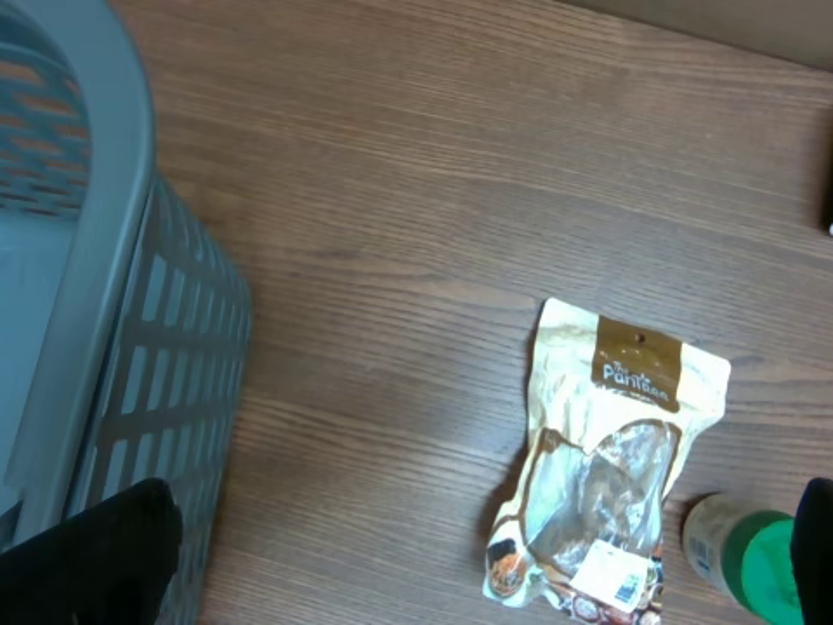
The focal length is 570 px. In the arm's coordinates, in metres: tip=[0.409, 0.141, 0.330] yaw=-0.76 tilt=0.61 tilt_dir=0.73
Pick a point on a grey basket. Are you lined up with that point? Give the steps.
Grey basket: pixel (21, 296)
Going straight down, the gripper lands at: (428, 424)
Offset right in the picture: about -0.299 m
Offset up in the picture: about 0.088 m
Picture right, in the arm's axes = (cos(yaw), sin(yaw)) = (cos(-0.76), sin(-0.76)) = (0.725, -0.689)
Picture up, in the arm's axes = (-sin(yaw), cos(yaw)) = (0.689, 0.725)
Move = offset right * picture right + offset up * picture up = -0.299 * (0.725, -0.689) + 0.088 * (0.689, 0.725) = (-0.156, 0.270) m
New position = tip + move = (0.409, 0.141) + (-0.156, 0.270) = (0.253, 0.411) m
Length of the move = sqrt((-0.156)^2 + 0.270^2) = 0.312 m
Lined up (within 0.02 m)? 0.312 >= 0.02, so no
